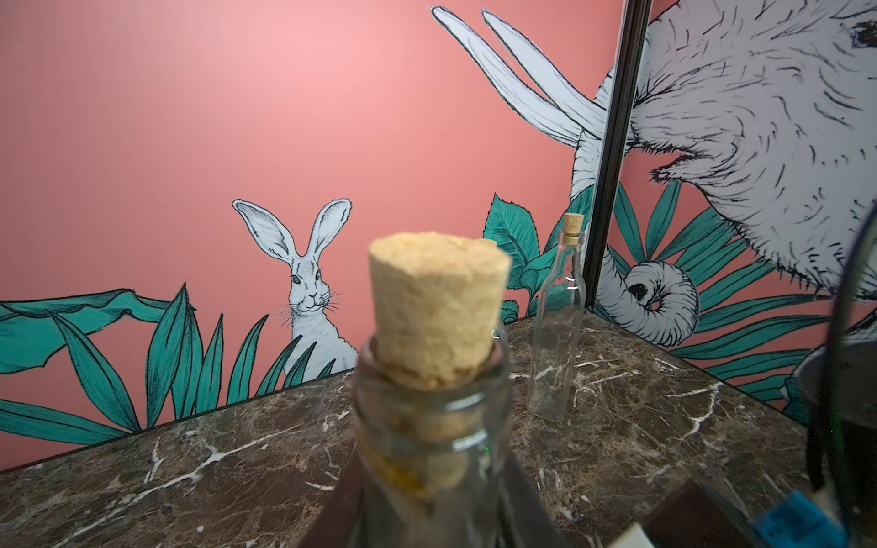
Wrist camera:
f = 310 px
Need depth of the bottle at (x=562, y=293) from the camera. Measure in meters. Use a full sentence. The bottle at (x=562, y=293) is at a depth of 0.385 meters.
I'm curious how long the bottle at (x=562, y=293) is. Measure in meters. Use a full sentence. From one end to the other, the bottle at (x=562, y=293) is roughly 0.274 meters.
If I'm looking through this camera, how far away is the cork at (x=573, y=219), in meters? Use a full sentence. The range from the camera to the cork at (x=573, y=219) is 0.373 meters.
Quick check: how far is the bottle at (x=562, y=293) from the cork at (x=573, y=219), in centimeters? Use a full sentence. Going straight from the bottle at (x=562, y=293) to the cork at (x=573, y=219) covers 8.7 centimeters.
